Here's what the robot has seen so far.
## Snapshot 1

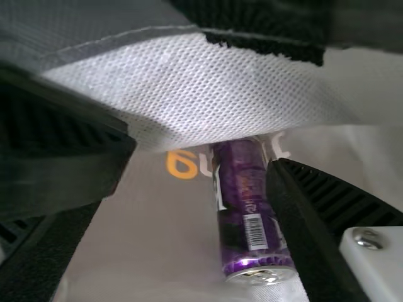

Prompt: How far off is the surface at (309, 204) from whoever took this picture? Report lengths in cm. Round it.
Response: about 8cm

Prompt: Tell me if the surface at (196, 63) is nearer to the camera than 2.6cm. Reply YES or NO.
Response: NO

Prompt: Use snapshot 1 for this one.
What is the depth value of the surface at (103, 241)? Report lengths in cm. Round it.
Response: about 21cm

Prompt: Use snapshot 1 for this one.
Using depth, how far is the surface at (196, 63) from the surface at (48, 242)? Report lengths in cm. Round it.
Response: about 7cm

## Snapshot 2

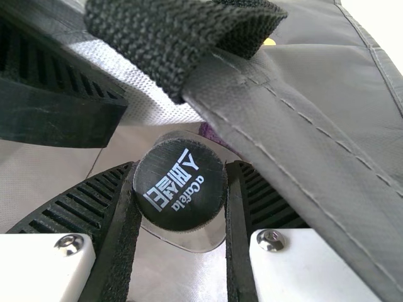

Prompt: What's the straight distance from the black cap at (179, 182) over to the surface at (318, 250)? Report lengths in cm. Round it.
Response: about 5cm

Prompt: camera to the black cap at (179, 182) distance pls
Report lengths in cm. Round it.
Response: about 10cm

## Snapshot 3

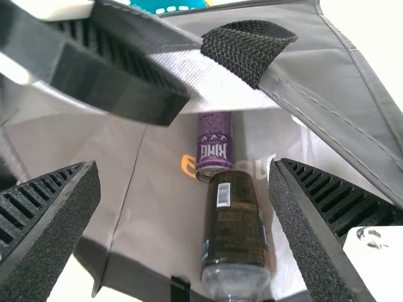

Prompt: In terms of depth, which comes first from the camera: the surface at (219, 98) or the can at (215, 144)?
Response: the surface at (219, 98)

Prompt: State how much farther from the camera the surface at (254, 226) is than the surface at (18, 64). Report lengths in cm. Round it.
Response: about 15cm

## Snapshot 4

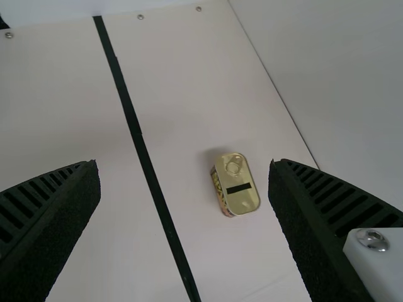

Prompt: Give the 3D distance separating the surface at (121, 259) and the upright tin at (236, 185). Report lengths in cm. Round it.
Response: about 21cm

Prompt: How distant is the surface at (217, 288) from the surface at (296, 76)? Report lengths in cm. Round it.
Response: about 40cm

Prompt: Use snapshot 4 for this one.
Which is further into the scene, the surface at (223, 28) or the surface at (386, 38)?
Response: the surface at (223, 28)

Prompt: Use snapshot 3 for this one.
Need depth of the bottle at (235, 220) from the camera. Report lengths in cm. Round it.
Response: about 26cm

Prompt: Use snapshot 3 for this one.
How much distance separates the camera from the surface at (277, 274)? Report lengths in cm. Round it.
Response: about 27cm

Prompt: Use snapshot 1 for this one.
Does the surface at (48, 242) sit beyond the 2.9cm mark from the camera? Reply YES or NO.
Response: YES

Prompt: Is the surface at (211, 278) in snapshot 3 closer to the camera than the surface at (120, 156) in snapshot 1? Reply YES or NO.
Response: NO

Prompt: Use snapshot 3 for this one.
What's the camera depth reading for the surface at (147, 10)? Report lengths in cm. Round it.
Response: about 64cm

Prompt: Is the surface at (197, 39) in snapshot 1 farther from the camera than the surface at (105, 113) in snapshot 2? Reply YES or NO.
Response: NO

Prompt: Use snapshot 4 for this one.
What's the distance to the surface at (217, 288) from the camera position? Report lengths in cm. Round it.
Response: about 38cm

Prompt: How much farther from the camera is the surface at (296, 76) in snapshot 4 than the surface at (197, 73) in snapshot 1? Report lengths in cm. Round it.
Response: 41cm

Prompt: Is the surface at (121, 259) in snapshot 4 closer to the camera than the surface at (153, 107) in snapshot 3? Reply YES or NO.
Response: NO

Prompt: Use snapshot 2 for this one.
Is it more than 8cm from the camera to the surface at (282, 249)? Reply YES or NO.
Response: NO

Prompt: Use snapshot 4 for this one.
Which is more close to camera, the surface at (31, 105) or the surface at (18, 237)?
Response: the surface at (18, 237)

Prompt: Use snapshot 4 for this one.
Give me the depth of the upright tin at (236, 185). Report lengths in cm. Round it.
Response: about 40cm

